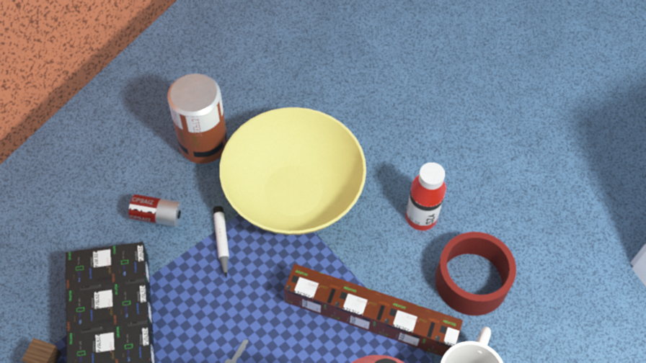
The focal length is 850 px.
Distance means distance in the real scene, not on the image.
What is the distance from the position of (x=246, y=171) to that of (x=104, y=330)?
27.7 centimetres

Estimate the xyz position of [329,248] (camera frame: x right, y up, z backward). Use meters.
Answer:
(0.008, -0.086, -1.087)

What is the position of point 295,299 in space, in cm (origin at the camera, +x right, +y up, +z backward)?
(-3.4, -14.4, -102.8)

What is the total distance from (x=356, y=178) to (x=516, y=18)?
400mm

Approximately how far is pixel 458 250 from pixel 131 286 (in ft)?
1.327

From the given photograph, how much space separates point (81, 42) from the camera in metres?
1.301

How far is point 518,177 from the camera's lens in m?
1.146

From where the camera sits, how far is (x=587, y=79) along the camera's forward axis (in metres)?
1.230

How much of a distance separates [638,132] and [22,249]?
84.4cm

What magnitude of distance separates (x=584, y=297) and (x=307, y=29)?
55.1cm

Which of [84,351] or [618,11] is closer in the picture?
[84,351]

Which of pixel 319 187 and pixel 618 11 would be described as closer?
pixel 319 187

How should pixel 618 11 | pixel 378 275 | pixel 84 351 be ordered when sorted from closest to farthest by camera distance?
pixel 84 351, pixel 378 275, pixel 618 11

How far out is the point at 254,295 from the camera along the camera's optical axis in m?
1.053

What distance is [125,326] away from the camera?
0.986m

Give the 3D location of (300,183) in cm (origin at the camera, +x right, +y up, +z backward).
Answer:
(-3.0, -0.2, -112.9)

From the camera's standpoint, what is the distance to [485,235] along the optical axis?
104.7 centimetres

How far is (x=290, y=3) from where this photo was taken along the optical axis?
129.2 cm

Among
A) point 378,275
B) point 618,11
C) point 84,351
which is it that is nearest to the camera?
point 84,351

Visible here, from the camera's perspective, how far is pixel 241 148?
43.80 inches

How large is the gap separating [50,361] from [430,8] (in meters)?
0.742

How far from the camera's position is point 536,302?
1056 mm
